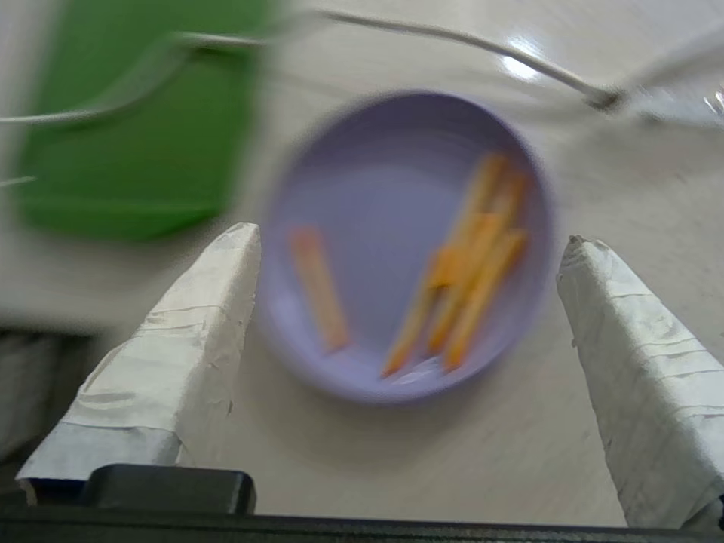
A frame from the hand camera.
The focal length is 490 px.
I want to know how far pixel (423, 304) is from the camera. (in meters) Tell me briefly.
Pixel (423, 304) is at a depth of 0.314 meters.
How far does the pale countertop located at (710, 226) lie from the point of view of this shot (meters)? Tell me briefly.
The distance from the camera to the pale countertop located at (710, 226) is 0.265 meters.
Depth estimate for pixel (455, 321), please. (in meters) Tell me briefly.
The estimated depth of pixel (455, 321) from the camera is 0.303 meters.
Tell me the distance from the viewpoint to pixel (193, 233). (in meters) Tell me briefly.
Looking through the camera, pixel (193, 233) is about 0.377 meters away.
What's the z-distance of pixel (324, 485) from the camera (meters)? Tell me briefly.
Pixel (324, 485) sits 0.308 meters from the camera.
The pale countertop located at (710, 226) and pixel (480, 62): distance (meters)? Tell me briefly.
distance from the pale countertop located at (710, 226) to pixel (480, 62) is roughly 0.175 meters
